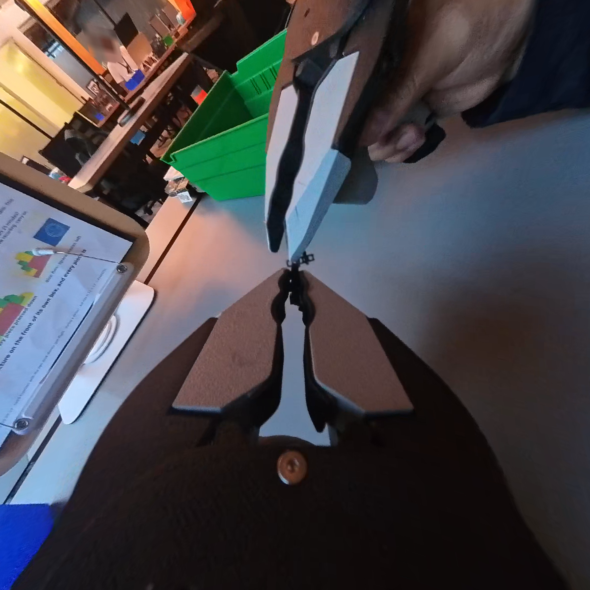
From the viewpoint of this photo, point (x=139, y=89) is 367 cm away.
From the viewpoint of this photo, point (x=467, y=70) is 14 cm away.
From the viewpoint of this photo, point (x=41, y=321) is 29 cm away.
